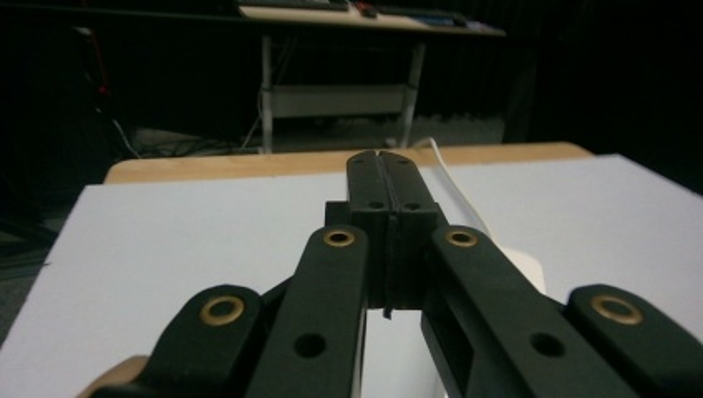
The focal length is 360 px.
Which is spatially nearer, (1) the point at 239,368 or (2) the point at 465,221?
(1) the point at 239,368

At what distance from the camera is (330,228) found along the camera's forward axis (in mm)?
82

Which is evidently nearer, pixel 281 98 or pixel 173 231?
pixel 173 231

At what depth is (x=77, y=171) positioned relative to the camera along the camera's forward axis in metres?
1.329

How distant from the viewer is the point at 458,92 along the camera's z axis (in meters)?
2.749

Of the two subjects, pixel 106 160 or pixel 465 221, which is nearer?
pixel 465 221

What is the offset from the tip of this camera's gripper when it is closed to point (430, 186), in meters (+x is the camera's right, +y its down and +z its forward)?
(0.094, -0.019, 0.366)

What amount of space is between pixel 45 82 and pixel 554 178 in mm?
1462

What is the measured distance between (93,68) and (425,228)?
214.8 centimetres

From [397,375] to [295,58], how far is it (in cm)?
208.0

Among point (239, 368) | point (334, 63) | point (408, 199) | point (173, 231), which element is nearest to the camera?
point (239, 368)

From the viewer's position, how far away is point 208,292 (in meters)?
0.064

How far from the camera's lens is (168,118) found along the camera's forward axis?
1909 mm

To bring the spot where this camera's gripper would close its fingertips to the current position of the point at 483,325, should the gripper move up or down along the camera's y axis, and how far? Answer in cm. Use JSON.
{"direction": "down", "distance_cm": 1.8}

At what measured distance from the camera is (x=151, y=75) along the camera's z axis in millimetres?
1792

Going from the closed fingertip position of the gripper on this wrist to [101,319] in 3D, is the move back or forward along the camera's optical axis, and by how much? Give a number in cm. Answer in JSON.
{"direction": "forward", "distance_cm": 14.9}

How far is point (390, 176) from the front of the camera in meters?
0.103

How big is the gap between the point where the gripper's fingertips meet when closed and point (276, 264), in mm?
237

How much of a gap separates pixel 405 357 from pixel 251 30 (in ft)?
3.456

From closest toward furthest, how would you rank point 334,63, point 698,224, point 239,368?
point 239,368 < point 698,224 < point 334,63

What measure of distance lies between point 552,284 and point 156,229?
0.386m

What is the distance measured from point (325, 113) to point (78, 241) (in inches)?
70.69

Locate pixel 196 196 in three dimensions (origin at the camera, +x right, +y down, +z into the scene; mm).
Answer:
(-175, -3, 406)

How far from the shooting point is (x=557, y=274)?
0.355 m

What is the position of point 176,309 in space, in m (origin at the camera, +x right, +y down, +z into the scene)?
(-0.135, 0.085, 0.275)

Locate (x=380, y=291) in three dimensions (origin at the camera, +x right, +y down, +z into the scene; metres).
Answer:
(0.007, 0.023, 0.090)

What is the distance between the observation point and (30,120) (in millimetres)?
1169
